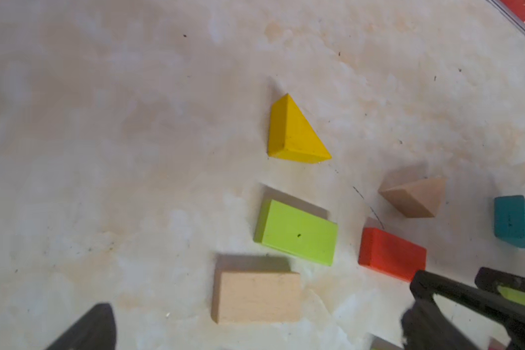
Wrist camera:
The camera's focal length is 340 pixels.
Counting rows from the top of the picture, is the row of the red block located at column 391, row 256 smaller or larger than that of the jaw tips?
smaller
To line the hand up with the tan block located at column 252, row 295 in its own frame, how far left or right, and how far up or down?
left 0.5 cm; down 10.1 cm
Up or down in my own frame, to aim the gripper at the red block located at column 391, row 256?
down
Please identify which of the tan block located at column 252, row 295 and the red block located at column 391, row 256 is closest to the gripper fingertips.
the tan block
